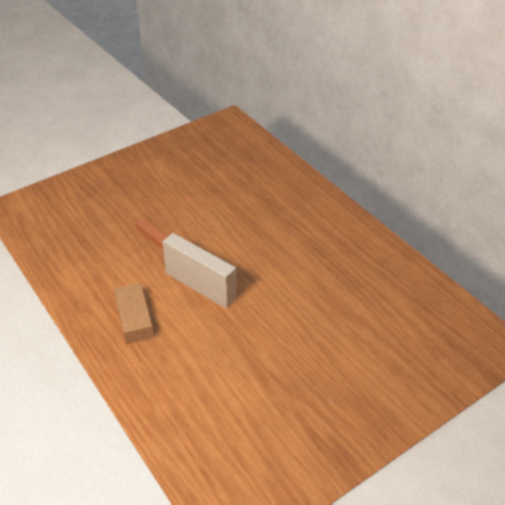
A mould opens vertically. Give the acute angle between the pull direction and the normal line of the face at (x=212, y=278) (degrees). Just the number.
89
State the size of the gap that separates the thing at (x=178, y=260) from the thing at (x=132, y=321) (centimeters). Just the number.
4.4
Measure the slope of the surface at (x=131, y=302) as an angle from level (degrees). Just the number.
0
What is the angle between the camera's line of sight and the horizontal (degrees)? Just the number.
45
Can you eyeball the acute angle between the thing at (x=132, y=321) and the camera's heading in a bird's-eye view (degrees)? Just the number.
18
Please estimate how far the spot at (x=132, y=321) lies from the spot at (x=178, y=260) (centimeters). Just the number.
9.6
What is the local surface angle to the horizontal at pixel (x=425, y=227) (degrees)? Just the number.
90
